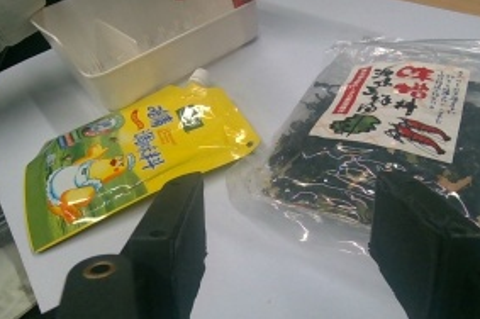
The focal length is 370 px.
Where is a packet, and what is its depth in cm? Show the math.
Position in the image: (178, 134)
Opposite edges: (26, 205), (235, 106)
Size in pixels = √((235 - 26)² + (205 - 106)²) = 231 px
True size ≈ 19.9 cm
Depth = focal length × true size / size in pixels = 370 × 19.9 / 231 = 31.9 cm
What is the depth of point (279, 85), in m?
0.383
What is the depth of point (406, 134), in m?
0.258
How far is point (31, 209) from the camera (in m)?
0.301
